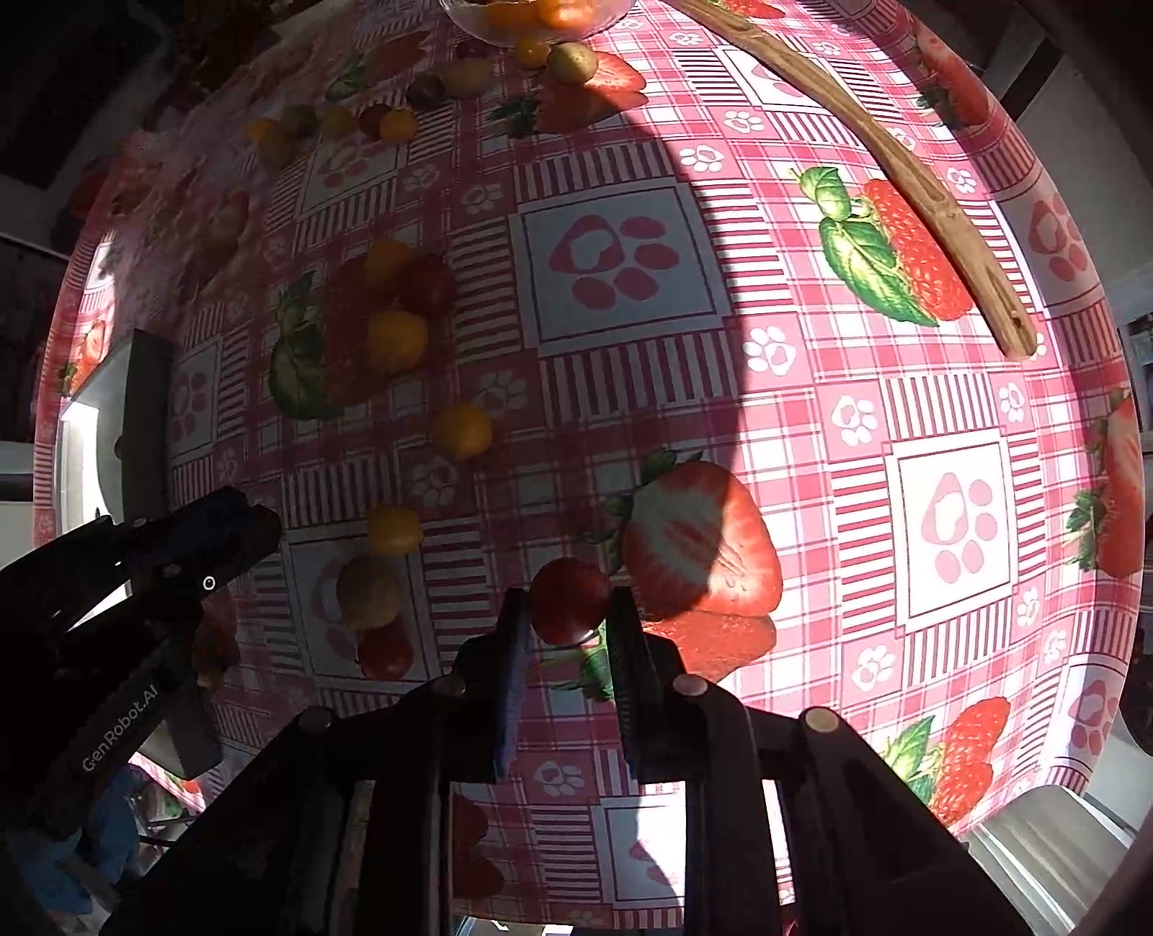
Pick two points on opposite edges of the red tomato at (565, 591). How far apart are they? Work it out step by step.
Actual span ~ 2.0 cm
Opposite edges: (549, 562), (587, 631)
Span in the image = sqrt((587 - 549)**2 + (631 - 562)**2) = 79 px
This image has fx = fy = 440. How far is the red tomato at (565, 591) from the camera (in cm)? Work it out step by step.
Distance = focal length * actual span / span in the image = 440 * 2.0 / 79 = 11.1 cm
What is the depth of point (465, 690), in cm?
7.4
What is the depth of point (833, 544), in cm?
13.3
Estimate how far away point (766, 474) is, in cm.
13.8
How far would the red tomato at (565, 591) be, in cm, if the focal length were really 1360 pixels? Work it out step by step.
Distance = focal length * actual span / span in the image = 1360 * 2.0 / 79 = 34.4 cm
